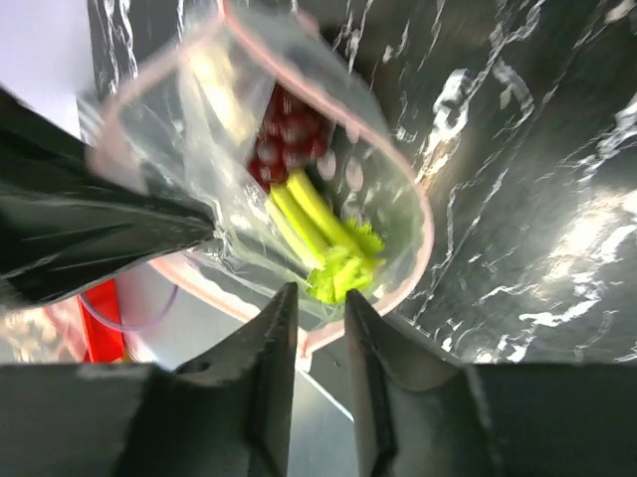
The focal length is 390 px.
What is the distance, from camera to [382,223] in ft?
1.066

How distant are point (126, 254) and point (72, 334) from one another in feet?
2.943

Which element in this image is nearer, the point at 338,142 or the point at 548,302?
the point at 548,302

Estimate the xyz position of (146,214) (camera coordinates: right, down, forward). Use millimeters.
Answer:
(-70, -11, 156)

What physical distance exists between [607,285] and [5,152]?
0.309 m

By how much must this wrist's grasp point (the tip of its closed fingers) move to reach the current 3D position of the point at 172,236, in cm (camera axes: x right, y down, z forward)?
(-6.4, -2.2, 2.1)

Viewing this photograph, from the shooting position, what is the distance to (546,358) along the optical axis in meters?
0.283

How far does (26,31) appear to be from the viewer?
552mm

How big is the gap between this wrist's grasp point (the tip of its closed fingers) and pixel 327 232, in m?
0.193

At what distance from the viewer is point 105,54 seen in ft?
1.784

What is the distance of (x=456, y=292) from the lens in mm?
313

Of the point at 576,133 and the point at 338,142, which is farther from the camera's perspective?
the point at 338,142

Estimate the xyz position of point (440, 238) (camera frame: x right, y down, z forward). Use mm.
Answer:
(93, -3, 306)

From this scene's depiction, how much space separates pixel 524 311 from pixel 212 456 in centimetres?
28.0

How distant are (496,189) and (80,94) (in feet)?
2.238

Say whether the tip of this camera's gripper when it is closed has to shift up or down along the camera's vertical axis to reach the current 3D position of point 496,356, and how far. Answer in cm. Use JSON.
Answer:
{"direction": "down", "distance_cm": 7.1}

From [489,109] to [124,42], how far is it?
0.475m

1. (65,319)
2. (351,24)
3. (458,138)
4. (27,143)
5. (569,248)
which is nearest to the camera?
(27,143)

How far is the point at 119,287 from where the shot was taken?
0.818 meters

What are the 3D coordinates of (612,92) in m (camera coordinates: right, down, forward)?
(0.158, -0.082, 0.210)

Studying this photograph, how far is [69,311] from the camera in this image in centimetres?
82.1

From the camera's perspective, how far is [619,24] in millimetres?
200

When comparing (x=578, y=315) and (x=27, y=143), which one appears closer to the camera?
(x=27, y=143)

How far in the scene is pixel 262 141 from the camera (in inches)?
12.94

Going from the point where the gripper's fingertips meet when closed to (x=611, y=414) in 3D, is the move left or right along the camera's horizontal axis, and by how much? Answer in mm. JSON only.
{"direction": "right", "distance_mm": 26}

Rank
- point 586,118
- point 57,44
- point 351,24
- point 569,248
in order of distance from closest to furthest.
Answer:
point 586,118, point 569,248, point 351,24, point 57,44

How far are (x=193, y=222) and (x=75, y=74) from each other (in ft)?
2.077
